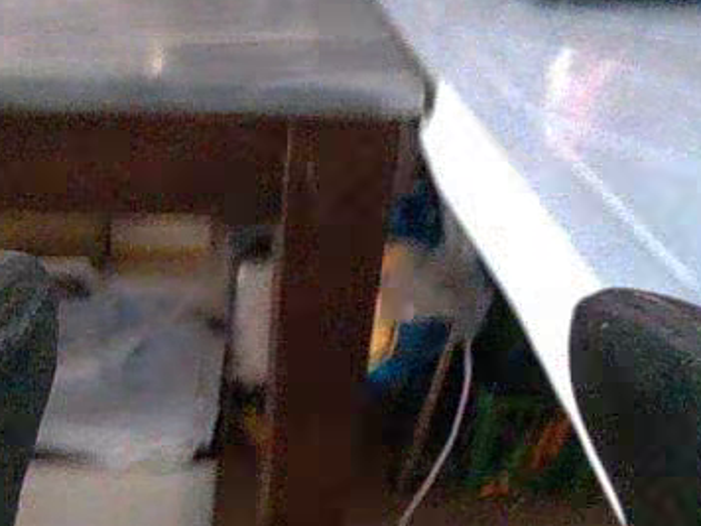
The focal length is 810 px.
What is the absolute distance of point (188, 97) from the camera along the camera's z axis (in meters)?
0.39

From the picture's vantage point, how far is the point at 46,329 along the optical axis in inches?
3.64

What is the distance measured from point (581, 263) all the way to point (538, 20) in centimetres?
32.7

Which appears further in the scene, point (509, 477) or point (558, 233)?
point (509, 477)

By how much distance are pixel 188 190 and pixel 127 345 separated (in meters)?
0.50

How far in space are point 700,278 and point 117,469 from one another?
27.79 inches

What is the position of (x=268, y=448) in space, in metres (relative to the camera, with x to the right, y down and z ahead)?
(-0.059, 0.133, 0.572)

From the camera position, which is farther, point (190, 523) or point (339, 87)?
point (190, 523)

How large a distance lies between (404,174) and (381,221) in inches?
1.29

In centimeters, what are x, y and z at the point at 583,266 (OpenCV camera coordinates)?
(7.4, 0.1, 26.7)

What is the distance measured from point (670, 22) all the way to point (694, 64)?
98 mm

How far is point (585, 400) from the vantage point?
104 millimetres

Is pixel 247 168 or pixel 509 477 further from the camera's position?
pixel 509 477

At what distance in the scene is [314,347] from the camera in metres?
0.52

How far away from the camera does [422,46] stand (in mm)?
474

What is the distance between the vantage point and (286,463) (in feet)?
1.86

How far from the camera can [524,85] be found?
1.386ft

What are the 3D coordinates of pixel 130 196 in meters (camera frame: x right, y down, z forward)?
(-0.123, -0.037, 0.439)

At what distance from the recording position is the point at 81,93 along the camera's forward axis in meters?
0.38

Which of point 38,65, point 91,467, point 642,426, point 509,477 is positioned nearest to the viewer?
point 642,426

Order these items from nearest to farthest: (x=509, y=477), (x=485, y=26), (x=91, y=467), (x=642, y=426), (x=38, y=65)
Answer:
1. (x=642, y=426)
2. (x=38, y=65)
3. (x=485, y=26)
4. (x=91, y=467)
5. (x=509, y=477)

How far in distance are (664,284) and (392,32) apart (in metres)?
0.28

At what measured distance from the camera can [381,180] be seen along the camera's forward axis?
450 millimetres
